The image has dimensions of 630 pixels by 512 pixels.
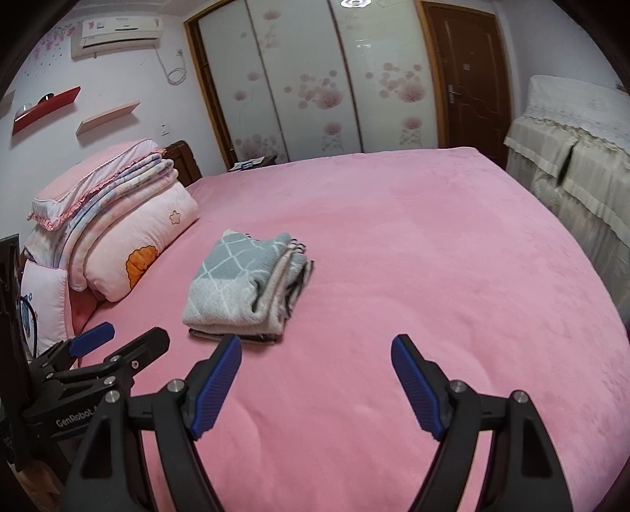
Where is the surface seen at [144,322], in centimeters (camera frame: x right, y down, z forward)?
(-47.8, 14.0, 53.8)

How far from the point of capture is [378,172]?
39.64 inches

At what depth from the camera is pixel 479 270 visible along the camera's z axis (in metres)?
0.431

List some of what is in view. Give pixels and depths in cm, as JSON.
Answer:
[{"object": "pink bed", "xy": [414, 256], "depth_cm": 51.6}, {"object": "pillow", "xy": [118, 221], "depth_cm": 63.4}]

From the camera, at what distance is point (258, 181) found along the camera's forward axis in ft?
4.254

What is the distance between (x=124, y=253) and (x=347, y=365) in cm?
80.9

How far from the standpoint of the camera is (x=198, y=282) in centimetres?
41.6

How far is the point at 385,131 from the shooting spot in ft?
5.676

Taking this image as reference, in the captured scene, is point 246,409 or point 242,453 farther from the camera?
point 246,409

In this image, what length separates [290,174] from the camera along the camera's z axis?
1258mm

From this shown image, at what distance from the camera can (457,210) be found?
0.626 m

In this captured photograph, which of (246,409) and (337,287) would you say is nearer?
(246,409)

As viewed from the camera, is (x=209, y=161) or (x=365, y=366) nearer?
(x=365, y=366)

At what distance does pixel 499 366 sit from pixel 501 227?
0.437 meters

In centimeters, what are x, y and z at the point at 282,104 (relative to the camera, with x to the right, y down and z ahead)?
(-30.2, -147.4, 174.6)

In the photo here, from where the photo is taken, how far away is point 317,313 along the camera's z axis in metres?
0.455

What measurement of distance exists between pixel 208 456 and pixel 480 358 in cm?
44.2

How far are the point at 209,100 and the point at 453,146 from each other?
8.585 feet
